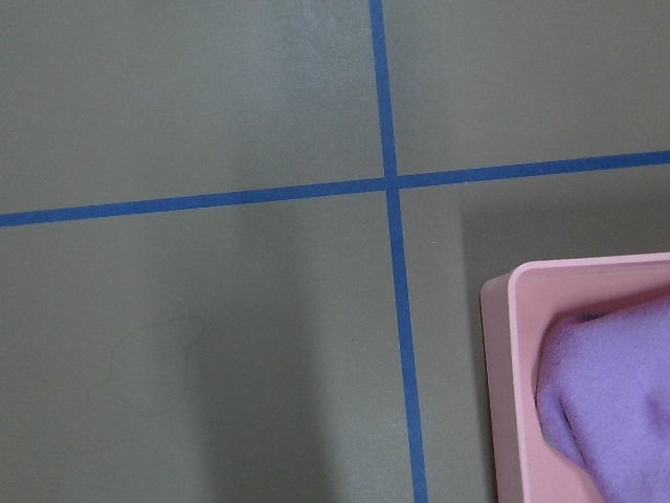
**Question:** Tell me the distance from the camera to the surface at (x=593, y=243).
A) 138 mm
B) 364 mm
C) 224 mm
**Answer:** B

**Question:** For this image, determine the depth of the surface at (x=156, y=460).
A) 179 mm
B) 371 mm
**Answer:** B

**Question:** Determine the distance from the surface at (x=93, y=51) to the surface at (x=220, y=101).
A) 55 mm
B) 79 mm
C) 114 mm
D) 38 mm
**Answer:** C

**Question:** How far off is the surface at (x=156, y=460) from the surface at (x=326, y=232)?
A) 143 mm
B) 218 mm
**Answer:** B

